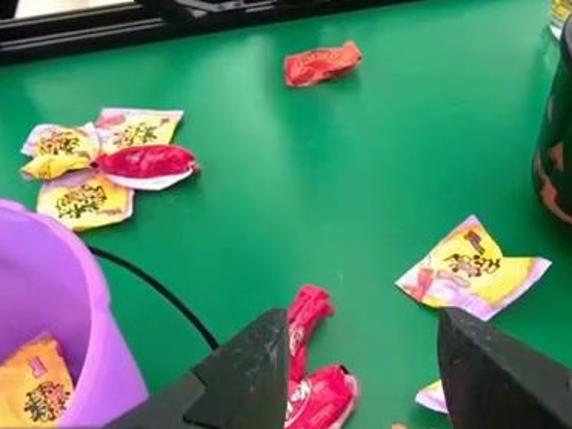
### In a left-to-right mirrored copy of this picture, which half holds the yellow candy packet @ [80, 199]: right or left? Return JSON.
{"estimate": "right"}

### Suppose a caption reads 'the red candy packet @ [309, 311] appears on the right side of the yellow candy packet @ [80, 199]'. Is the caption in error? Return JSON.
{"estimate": "no"}

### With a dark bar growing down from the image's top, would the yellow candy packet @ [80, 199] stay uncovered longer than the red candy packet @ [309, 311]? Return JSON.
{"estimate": "no"}

